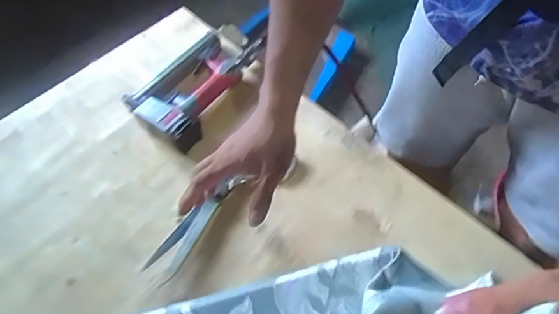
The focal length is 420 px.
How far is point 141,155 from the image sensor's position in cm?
65.1

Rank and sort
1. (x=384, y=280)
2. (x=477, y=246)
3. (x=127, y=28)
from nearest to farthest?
(x=384, y=280) < (x=477, y=246) < (x=127, y=28)

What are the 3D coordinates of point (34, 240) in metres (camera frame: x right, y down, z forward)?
(-0.324, 0.110, 0.593)

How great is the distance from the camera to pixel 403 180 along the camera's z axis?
22.81 inches

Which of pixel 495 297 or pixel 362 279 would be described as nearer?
pixel 495 297

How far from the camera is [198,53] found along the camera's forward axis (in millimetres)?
712

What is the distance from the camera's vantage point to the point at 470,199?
1.116 metres

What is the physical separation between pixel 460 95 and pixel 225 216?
34.6 cm

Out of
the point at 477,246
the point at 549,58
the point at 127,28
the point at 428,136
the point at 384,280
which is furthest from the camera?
the point at 127,28

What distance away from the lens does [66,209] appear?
0.615 metres

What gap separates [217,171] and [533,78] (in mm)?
331

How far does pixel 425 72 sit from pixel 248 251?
32.5cm

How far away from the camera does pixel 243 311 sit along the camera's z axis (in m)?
0.288

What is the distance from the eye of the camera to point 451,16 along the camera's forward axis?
17.53 inches

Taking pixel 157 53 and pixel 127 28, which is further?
pixel 127 28

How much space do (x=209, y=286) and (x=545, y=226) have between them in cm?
44.2

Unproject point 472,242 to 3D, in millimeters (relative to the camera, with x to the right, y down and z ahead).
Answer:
(244, 108, 515)

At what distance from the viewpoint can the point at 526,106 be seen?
18.29 inches

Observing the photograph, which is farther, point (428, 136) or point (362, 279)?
point (428, 136)

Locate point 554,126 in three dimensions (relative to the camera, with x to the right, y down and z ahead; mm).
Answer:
(318, -35, 457)

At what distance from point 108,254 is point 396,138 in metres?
0.428

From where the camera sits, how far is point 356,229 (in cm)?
55.7

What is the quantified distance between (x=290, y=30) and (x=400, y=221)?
307mm
